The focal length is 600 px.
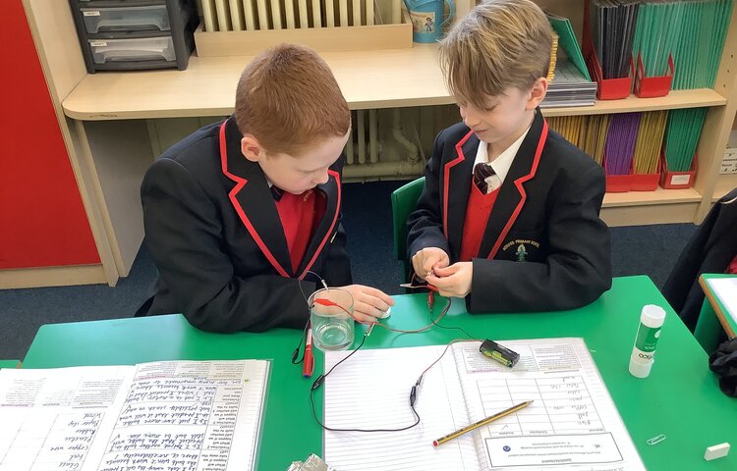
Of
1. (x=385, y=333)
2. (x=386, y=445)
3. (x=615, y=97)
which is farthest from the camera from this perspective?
(x=615, y=97)

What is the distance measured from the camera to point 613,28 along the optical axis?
222 centimetres

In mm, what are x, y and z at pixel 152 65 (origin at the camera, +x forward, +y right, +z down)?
(2262, -815, -645)

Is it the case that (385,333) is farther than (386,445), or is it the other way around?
(385,333)

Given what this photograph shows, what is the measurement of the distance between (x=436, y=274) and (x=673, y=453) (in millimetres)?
493

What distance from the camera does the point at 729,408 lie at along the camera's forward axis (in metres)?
0.93

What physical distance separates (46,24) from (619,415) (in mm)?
2032

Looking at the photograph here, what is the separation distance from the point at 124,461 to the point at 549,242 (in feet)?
2.90

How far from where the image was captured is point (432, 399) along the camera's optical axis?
964 mm

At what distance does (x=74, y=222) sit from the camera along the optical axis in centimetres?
230

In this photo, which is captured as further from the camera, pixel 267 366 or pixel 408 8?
pixel 408 8

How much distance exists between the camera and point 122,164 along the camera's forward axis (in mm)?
2479

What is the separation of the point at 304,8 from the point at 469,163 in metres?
1.39

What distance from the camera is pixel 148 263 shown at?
260 centimetres

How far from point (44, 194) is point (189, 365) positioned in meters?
1.53

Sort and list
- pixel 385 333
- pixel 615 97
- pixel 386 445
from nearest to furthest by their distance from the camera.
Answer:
pixel 386 445 < pixel 385 333 < pixel 615 97

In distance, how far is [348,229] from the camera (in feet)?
9.09

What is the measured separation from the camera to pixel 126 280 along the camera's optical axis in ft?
8.20

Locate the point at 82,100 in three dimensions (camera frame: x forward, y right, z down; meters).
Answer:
(2.05, -0.98, -0.46)

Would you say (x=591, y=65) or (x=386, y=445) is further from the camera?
(x=591, y=65)

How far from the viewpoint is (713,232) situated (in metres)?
1.48

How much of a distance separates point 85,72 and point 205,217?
1446 millimetres

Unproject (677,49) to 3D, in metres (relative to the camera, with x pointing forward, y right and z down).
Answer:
(2.33, 1.20, -0.72)
